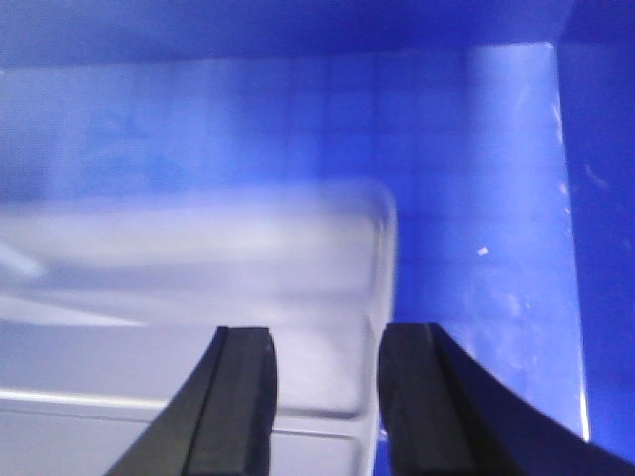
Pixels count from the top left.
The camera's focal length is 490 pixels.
Q: The tray at <180, 258> is how far from the camera, in cm?
A: The camera's distance to the tray at <180, 258> comes out to 32.2 cm.
Q: how far is it the box at <477, 197> to the tray at <180, 258>
Answer in cm.
A: Between the box at <477, 197> and the tray at <180, 258>, the distance is 19.2 cm.
Q: Quick one: depth of the box at <477, 197>, in cm?
A: The depth at the box at <477, 197> is 30.0 cm.
Q: Tell me if point <267, 415> is farther away than point <222, 184>. Return a boolean.
A: false
Q: does point <134, 187> sit closer to the lens than point <428, 361> does
Return a boolean.
A: false
